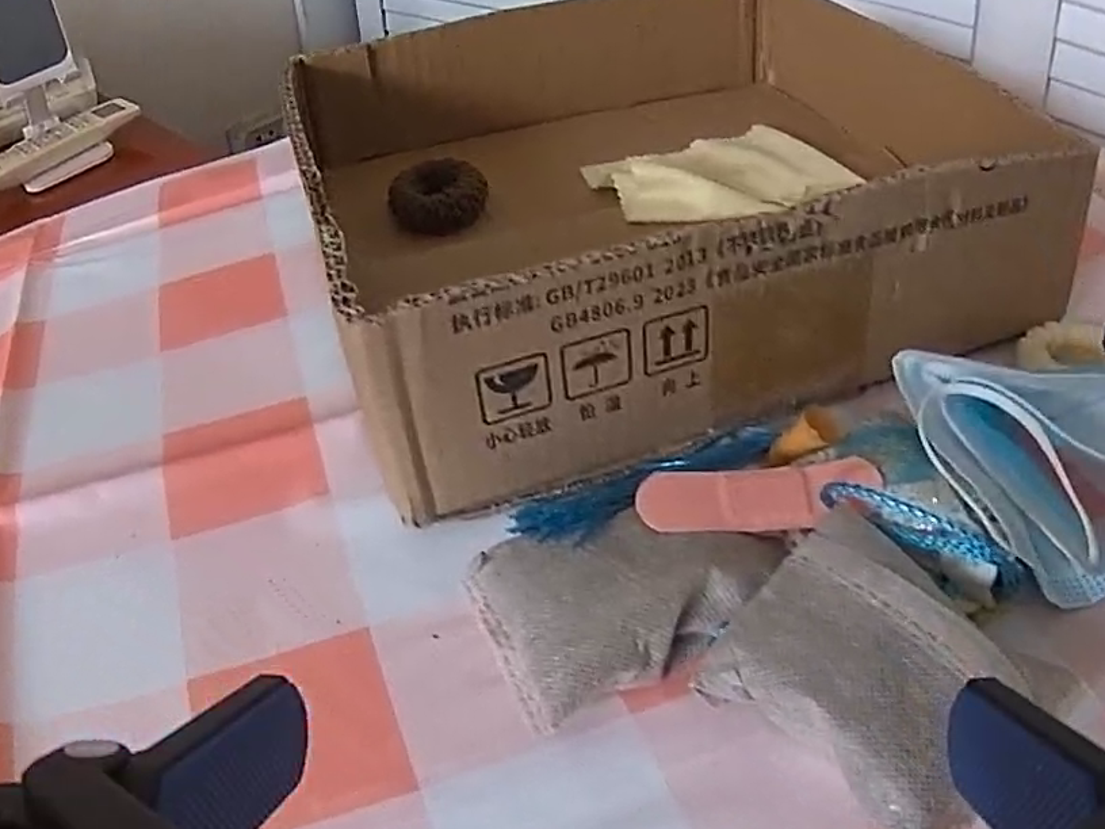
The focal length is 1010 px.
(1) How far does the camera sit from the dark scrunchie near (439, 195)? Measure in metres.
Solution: 0.39 m
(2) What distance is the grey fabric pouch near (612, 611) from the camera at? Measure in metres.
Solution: 0.25 m
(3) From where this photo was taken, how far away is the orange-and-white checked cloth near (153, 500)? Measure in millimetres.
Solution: 308 mm
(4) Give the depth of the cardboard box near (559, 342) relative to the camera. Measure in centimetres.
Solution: 27 cm
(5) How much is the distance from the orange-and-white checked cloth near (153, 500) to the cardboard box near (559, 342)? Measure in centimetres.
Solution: 15 cm
